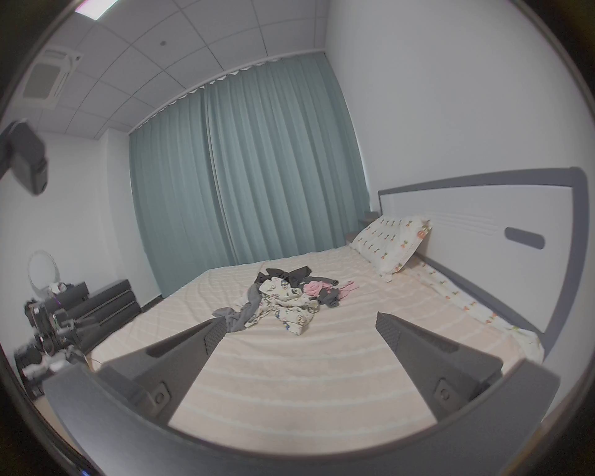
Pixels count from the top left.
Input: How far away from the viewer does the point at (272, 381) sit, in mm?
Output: Somewhere near 355 millimeters.
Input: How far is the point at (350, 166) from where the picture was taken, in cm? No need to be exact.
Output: I'd estimate 165 centimeters.
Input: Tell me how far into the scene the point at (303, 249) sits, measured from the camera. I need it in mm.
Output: Its depth is about 1825 millimeters.
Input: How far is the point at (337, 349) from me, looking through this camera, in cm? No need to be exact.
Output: 42 centimeters or so.
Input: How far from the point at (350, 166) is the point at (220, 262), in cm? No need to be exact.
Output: 192 centimeters or so.
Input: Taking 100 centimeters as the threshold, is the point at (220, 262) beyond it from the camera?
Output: Yep.
